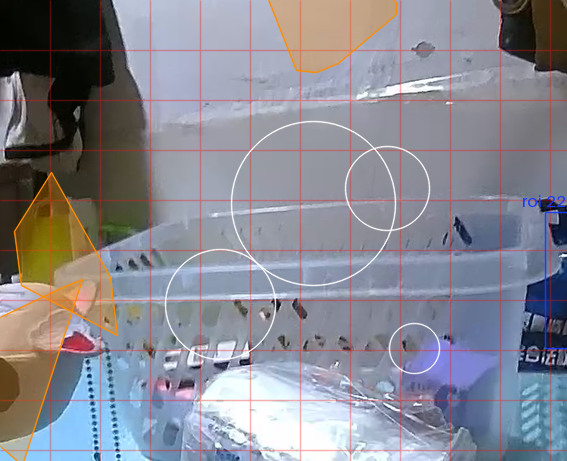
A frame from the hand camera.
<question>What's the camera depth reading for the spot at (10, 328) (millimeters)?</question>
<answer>200</answer>
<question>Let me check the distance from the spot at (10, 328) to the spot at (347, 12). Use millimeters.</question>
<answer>999</answer>
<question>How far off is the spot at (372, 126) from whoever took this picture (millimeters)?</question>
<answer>1094</answer>
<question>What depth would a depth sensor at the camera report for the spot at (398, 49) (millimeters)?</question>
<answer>1051</answer>
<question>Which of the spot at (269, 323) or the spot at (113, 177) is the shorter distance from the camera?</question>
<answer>spot at (269, 323)</answer>
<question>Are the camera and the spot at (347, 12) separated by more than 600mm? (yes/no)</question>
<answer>Yes.</answer>
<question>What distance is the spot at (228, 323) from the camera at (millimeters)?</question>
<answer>312</answer>
